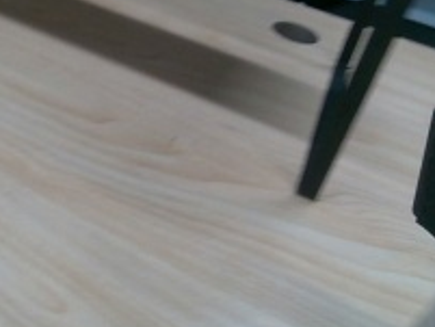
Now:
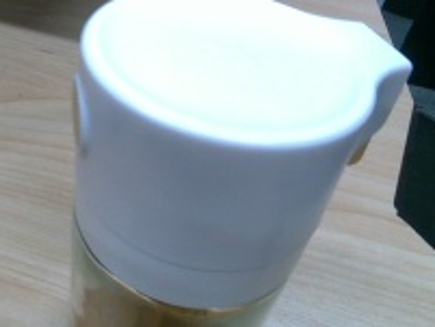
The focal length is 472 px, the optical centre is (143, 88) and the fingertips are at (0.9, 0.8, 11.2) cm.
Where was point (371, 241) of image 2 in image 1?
out of view
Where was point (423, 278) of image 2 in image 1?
out of view
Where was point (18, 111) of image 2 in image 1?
[216, 194]
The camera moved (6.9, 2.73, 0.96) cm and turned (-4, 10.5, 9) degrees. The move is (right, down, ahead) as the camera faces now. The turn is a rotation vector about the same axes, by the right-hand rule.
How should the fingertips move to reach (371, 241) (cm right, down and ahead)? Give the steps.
Match in image 1: out of view, so can't triangulate
Depth ~ 27.2 cm
Right of the camera ~ 13.3 cm
Down from the camera ~ 8.9 cm
Offset = (right, down, depth) - fingertips = (13.3, 8.9, 27.2) - (0.9, 0.8, 11.2) = (12.4, 8.1, 16.0) cm
Would the fingertips close on that exact spot? no
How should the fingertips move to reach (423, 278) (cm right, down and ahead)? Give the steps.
Match in image 1: out of view, so can't triangulate
Depth ~ 25.5 cm
Right of the camera ~ 15.3 cm
Down from the camera ~ 10.4 cm
Offset = (right, down, depth) - fingertips = (15.3, 10.4, 25.5) - (0.9, 0.8, 11.2) = (14.4, 9.6, 14.3) cm
Would the fingertips close on that exact spot? no
